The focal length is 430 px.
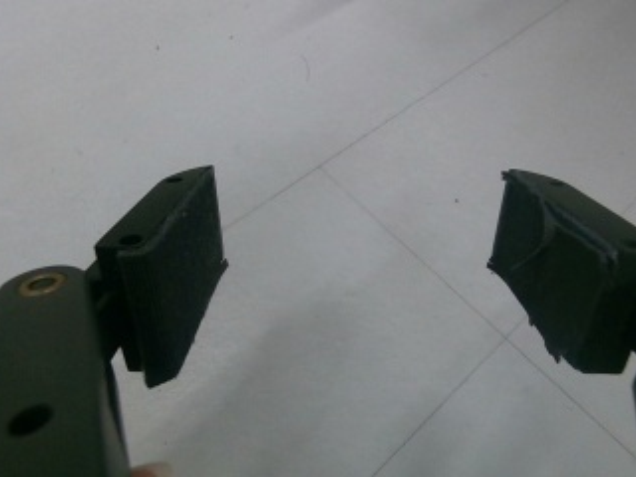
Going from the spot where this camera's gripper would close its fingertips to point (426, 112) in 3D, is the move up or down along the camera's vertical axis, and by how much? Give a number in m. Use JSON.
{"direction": "up", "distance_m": 0.050}

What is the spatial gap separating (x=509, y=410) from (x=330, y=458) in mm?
54

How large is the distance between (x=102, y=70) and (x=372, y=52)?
0.419 feet

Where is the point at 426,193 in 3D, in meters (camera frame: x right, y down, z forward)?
(0.041, -0.017, 0.163)

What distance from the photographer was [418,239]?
15.4 centimetres

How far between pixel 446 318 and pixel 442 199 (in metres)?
0.047

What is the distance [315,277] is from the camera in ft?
0.483

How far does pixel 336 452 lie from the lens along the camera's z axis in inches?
4.72

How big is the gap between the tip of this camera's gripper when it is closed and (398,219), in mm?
55

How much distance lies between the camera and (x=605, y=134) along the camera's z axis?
177mm

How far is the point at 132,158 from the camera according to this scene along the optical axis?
0.577 ft

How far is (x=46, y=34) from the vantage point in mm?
218

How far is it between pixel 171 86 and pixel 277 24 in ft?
0.210

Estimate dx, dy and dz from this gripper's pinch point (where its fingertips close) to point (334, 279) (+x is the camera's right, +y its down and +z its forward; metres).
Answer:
(-0.002, 0.018, 0.039)

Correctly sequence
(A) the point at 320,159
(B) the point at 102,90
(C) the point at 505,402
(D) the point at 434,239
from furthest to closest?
1. (B) the point at 102,90
2. (A) the point at 320,159
3. (D) the point at 434,239
4. (C) the point at 505,402

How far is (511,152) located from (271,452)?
14.2 cm

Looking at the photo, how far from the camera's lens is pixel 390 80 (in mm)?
196

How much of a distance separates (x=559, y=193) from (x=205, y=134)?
13.9 cm

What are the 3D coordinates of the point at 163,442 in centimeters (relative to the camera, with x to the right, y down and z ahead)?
(-4.3, 5.7, 12.2)

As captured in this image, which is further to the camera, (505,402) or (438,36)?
(438,36)

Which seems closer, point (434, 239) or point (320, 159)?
point (434, 239)

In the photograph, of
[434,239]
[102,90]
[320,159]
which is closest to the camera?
[434,239]

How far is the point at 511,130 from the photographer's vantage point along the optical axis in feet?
0.588

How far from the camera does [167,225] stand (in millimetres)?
83

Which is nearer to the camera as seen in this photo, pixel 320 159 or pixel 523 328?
pixel 523 328

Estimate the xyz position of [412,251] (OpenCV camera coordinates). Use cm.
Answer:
(3.3, 0.5, 15.1)

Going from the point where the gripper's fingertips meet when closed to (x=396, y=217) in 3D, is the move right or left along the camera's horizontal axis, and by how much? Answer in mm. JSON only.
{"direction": "right", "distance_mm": 21}
